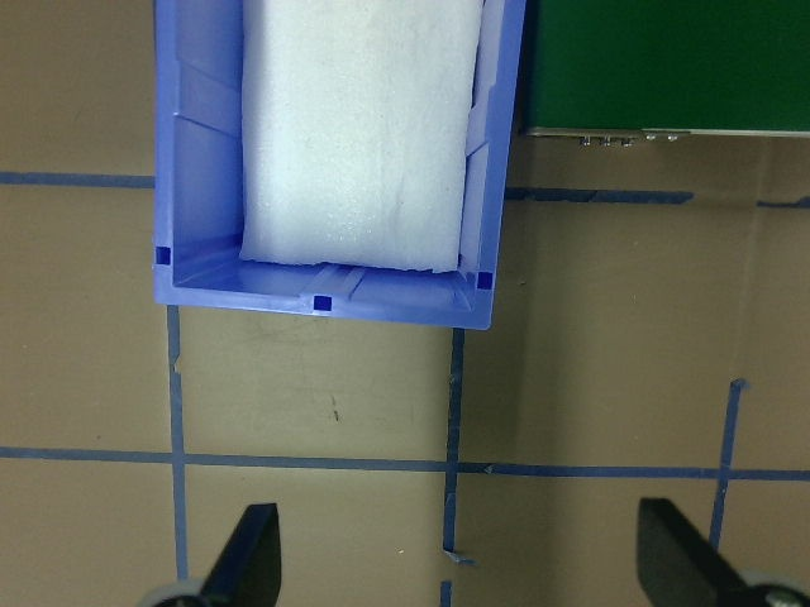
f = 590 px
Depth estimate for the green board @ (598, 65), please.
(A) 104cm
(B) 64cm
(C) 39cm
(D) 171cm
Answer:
C
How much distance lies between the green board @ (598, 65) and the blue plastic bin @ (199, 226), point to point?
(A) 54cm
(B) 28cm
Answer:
B
